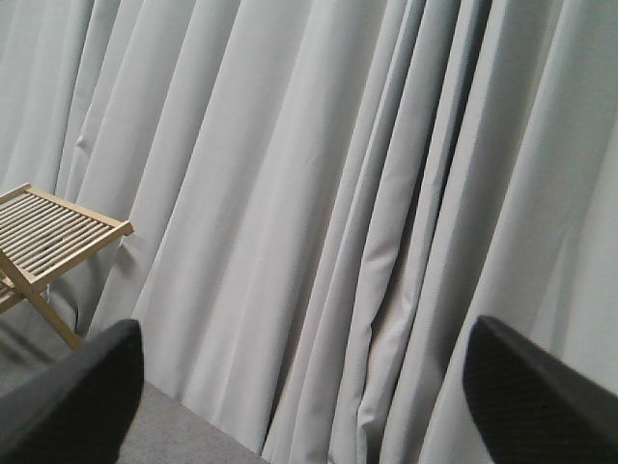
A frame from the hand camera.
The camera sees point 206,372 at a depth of 83.9 cm.
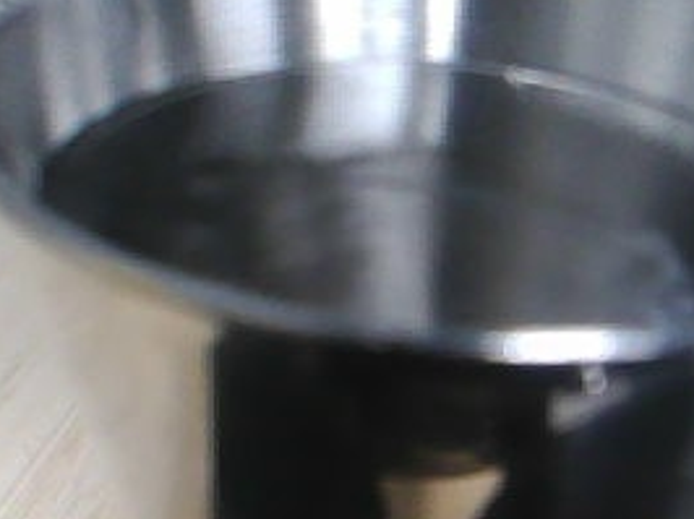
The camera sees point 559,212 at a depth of 10.3 cm.
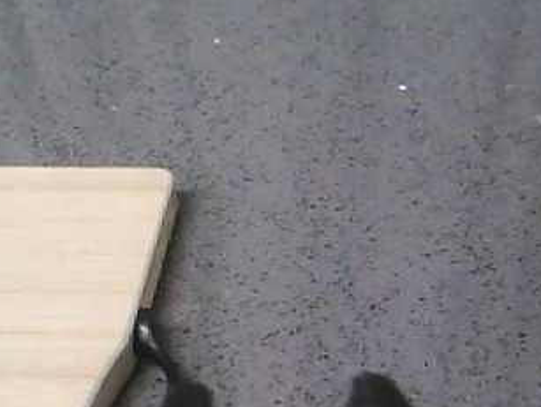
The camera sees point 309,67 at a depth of 48.0 cm.
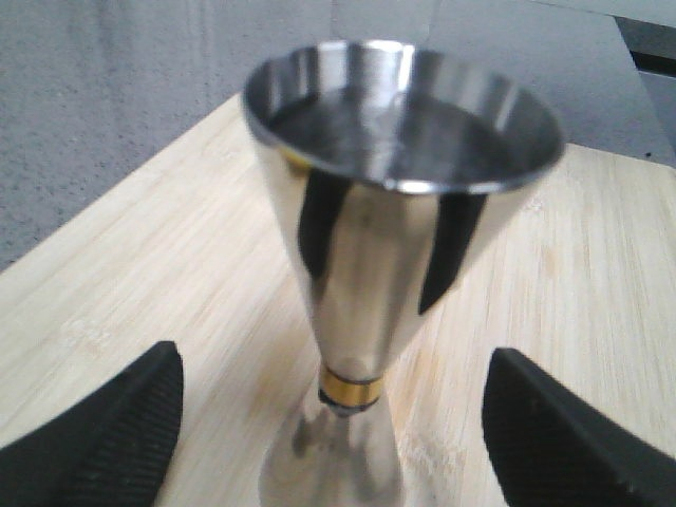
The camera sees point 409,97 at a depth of 10.5 cm.
